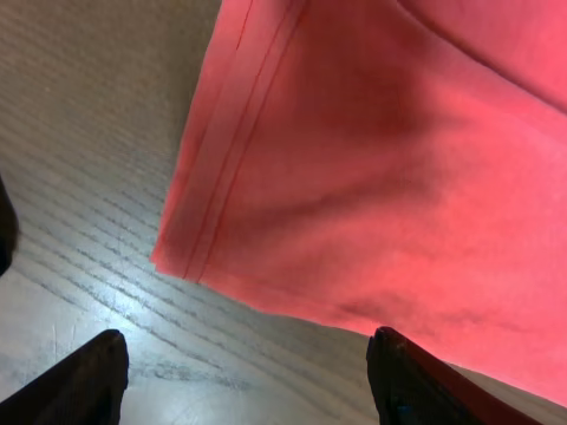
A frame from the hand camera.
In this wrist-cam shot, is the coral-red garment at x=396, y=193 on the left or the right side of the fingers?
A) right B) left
A)
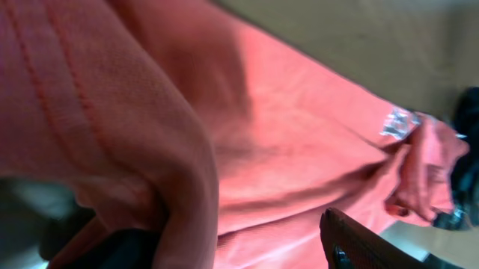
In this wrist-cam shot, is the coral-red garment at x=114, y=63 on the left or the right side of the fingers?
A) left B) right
A)
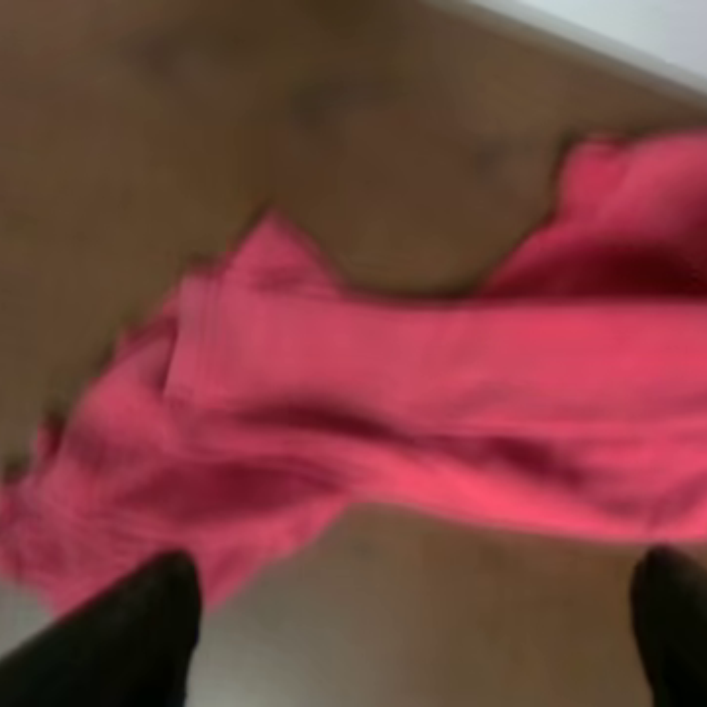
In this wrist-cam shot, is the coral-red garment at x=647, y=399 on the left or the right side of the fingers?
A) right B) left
A)
